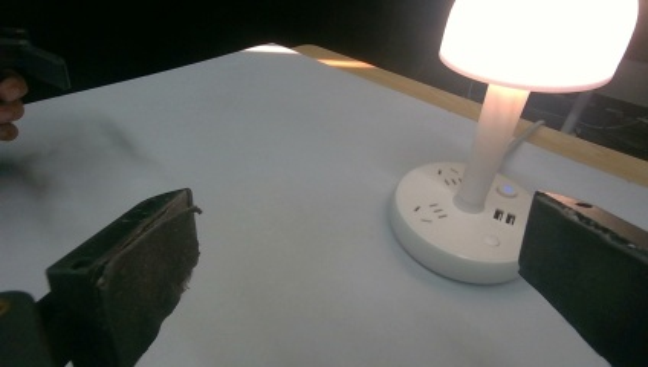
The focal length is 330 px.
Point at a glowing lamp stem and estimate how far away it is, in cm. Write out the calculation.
Position in the image: (505, 101)
Edge pixels: (474, 143), (504, 153)
Apparent size = √((504 - 474)² + (153 - 143)²) = 32 px
Actual size ≈ 2.1 cm
Distance = focal length × actual size / apparent size = 330 × 2.1 / 32 = 21.7 cm
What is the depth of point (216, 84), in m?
0.504
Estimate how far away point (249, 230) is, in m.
0.279
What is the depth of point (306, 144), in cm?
38.1
